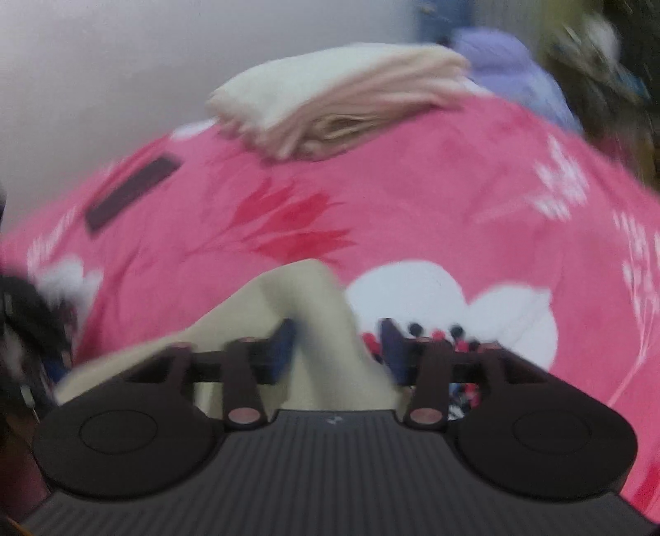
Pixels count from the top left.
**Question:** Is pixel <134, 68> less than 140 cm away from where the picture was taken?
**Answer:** Yes

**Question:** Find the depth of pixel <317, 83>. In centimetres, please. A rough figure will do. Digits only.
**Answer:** 31

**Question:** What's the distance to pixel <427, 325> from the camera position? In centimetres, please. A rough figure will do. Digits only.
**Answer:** 21

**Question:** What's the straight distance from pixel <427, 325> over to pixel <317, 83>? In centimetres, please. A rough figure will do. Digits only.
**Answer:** 28

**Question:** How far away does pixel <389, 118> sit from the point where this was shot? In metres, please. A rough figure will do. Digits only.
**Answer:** 0.38

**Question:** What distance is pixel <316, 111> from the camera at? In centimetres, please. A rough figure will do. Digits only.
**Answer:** 32

